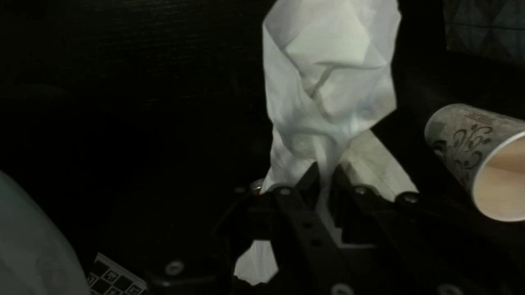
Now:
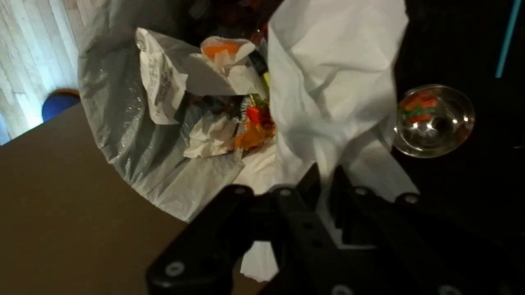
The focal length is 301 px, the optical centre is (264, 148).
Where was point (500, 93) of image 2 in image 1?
hidden
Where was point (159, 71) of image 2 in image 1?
out of view
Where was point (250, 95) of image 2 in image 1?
out of view
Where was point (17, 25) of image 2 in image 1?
out of view
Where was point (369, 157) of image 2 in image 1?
moved
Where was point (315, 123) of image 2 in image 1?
moved
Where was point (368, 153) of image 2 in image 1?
moved
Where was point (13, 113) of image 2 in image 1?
out of view
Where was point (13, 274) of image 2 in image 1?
out of view
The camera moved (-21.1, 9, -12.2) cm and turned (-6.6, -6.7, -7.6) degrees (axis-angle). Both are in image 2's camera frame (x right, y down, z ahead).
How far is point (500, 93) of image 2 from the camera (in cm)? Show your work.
Match in image 1: hidden, so can't triangulate
Depth ≈ 47.5 cm
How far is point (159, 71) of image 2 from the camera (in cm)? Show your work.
Match in image 1: out of view, so can't triangulate
Depth ≈ 27.0 cm
